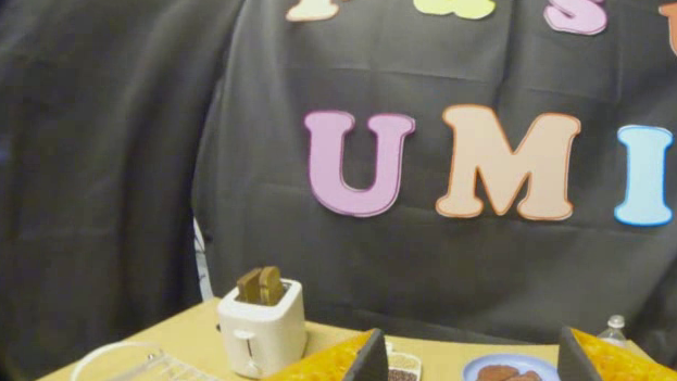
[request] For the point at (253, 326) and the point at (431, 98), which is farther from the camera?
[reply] point at (431, 98)
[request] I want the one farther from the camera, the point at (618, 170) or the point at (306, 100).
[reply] point at (306, 100)
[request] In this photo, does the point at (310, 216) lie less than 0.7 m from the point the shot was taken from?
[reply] No
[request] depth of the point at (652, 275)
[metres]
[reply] 0.639
